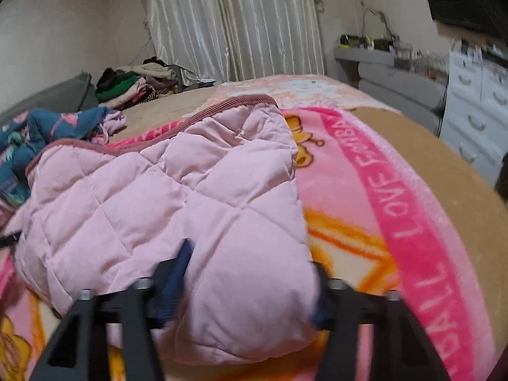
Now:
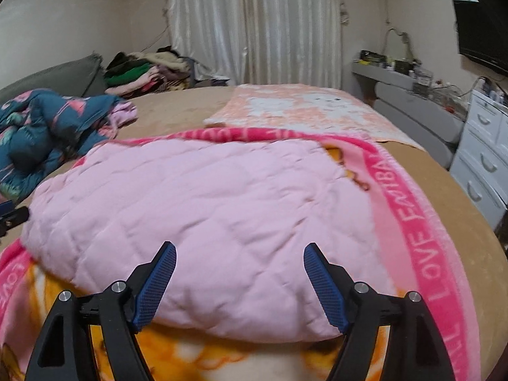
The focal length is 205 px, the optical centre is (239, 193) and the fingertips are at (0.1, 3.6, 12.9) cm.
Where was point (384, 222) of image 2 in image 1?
[337, 169]
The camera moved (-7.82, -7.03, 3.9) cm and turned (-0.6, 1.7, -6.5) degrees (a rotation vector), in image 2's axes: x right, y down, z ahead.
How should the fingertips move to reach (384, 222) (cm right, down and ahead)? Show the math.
Same point in image 1: (337, 169)
Lens distortion: too large to triangulate
Depth by eye ≈ 26.1 cm
Right of the camera ≈ 22.7 cm
Down from the camera ≈ 4.7 cm
From the fingertips = (right, down, depth) - fingertips = (22.7, 4.7, 26.1) - (0.1, 3.6, 12.9) = (22.6, 1.1, 13.2) cm
Would closing now pinch that exact spot? no
